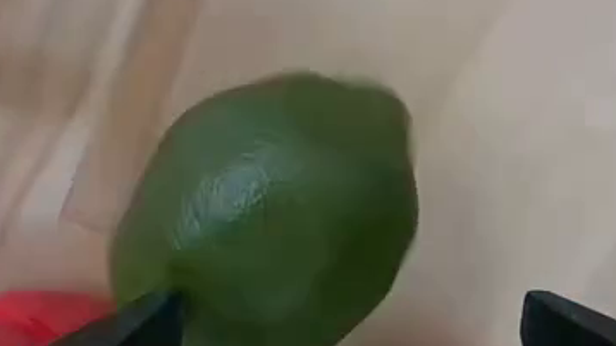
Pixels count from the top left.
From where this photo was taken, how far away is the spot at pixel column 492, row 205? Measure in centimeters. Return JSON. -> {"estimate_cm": 18.8}
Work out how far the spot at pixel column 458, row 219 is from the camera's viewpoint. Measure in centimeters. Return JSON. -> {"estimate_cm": 18.7}
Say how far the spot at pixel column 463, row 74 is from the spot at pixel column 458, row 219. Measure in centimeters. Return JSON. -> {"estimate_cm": 4.8}
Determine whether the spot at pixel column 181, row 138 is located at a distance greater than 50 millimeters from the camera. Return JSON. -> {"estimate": true}
